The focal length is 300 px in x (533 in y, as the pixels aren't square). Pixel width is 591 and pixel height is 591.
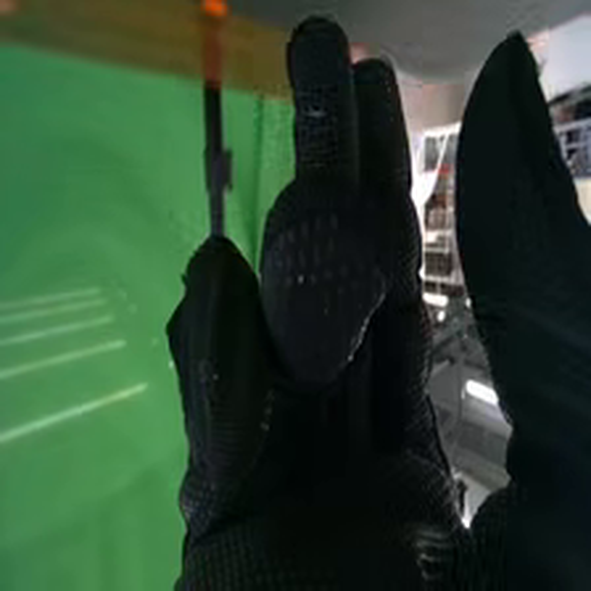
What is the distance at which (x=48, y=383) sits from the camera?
0.901 m

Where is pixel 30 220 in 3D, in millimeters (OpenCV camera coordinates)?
(-771, -119, 849)

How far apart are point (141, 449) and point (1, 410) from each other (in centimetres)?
38.9

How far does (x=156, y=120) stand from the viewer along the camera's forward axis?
1031mm

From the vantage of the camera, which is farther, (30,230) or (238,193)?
(238,193)

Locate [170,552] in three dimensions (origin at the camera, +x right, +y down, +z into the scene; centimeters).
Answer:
(-52.4, 59.7, 121.0)

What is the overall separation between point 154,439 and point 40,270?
480mm

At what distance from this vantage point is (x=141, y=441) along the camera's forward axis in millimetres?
1089

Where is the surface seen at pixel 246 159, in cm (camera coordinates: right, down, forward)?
(-21.8, -31.8, 125.9)

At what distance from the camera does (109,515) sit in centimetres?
103.5

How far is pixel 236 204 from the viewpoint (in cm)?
123.8

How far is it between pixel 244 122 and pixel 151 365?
2.134ft

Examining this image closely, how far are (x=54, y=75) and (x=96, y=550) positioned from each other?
0.865 meters

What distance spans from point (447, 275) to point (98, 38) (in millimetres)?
4071

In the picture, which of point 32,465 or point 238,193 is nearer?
point 32,465

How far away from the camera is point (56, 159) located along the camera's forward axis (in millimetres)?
873

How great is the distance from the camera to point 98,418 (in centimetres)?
99.3

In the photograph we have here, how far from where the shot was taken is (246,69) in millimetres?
328

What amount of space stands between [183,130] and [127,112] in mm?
181

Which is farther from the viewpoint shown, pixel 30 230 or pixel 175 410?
pixel 175 410

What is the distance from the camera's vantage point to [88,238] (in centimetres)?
93.5
